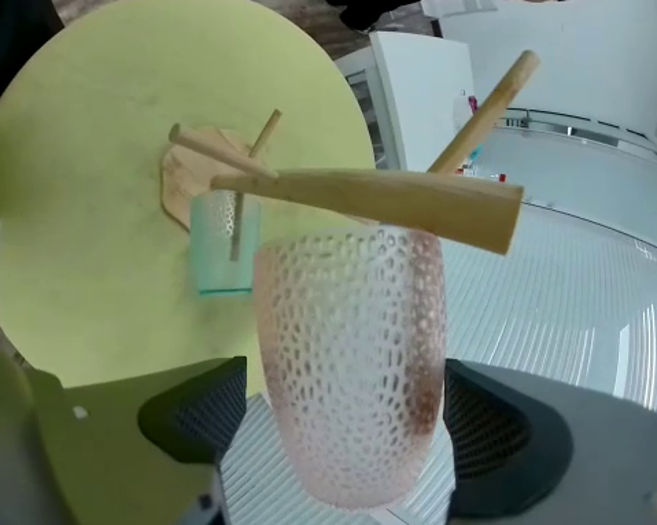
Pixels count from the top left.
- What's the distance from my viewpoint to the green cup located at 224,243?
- about 18.7 cm
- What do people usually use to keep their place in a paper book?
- A bookmark
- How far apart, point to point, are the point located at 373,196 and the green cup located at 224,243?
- about 16.2 cm
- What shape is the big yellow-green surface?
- It looks round.
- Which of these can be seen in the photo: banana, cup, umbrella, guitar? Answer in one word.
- Cup
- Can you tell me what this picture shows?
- A gripper holds a dimpled, see-through cup near a wooden rack with pegs, with another cup hanging on it, beside a yellow-green surface.
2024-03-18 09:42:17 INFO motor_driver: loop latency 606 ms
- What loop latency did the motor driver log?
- 606 ms
